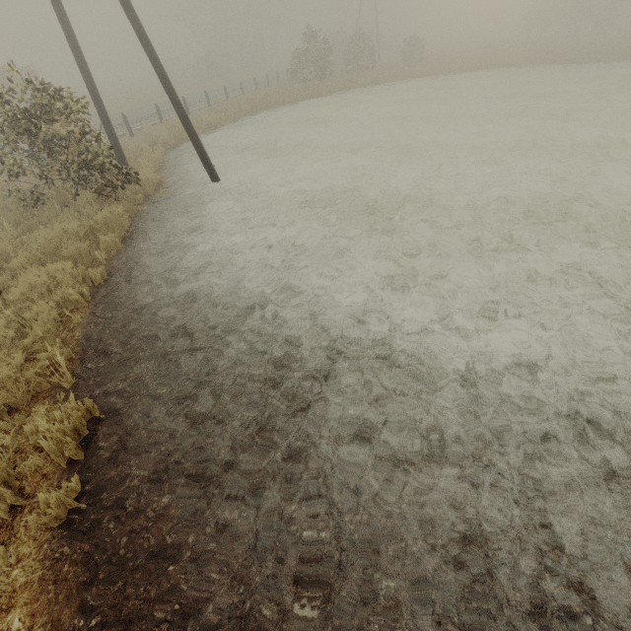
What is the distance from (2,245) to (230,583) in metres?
8.04

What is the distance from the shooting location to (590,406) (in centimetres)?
341

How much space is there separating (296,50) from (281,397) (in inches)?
1289

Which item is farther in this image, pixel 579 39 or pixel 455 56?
pixel 579 39

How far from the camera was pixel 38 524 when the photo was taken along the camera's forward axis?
2730mm

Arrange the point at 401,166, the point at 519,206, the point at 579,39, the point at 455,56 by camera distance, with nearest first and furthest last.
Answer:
the point at 519,206
the point at 401,166
the point at 455,56
the point at 579,39

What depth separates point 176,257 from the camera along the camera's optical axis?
657 centimetres

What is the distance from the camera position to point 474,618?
222cm

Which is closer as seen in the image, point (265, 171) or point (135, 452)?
point (135, 452)

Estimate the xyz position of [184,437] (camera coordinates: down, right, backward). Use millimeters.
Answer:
(1329, -1426, -3443)

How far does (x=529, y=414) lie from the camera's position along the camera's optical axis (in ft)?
11.1

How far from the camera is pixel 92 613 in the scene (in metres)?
2.38

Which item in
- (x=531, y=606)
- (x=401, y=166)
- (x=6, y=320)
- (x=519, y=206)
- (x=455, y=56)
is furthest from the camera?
(x=455, y=56)

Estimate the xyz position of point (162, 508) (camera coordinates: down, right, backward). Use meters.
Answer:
(1.77, -1.41, -2.90)

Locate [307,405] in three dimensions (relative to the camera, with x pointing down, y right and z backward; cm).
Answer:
(104, -10, -364)

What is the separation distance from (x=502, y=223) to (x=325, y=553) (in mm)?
7013

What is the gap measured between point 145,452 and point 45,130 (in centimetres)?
760

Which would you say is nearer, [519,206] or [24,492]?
[24,492]

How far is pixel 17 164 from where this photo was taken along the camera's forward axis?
687 centimetres

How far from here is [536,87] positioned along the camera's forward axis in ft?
62.7
